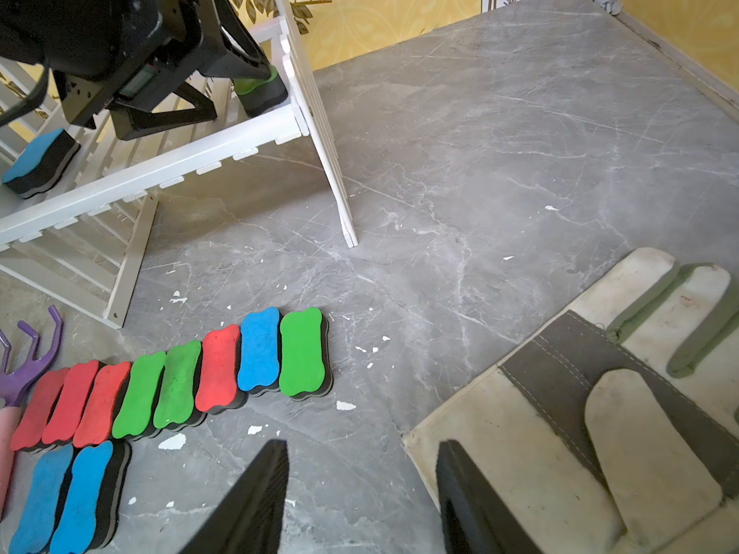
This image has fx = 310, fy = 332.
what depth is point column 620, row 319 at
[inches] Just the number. 9.2
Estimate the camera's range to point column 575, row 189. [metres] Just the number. 0.312
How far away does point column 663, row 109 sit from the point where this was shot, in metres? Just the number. 0.345
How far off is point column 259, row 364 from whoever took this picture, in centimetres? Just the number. 25.6
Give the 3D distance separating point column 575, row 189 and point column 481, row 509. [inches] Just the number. 12.8
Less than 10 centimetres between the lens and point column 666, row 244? no
